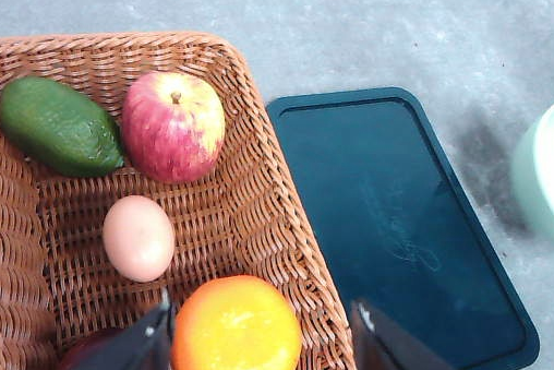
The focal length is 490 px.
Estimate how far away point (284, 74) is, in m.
0.468
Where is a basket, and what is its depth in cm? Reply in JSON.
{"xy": [44, 284], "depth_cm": 31.3}
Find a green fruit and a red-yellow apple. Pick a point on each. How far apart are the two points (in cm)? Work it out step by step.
Green fruit: at (49, 118), depth: about 31.3 cm
Red-yellow apple: at (172, 127), depth: about 31.6 cm
Offset in the image plane: about 7.6 cm
Depth offset = 31.6 - 31.3 = 0.3 cm
Distance = sqrt(offset in the image plane^2 + depth offset^2) = sqrt(7.6^2 + 0.3^2) = 7.6 cm
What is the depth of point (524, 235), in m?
0.456
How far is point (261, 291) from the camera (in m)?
0.292
